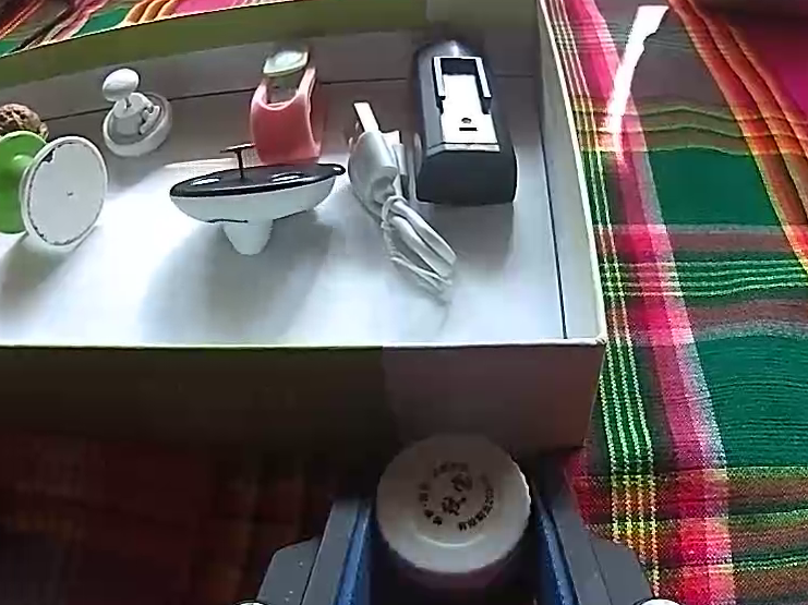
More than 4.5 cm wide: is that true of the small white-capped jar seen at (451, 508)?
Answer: no
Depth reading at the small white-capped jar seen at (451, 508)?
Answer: about 11.0 cm
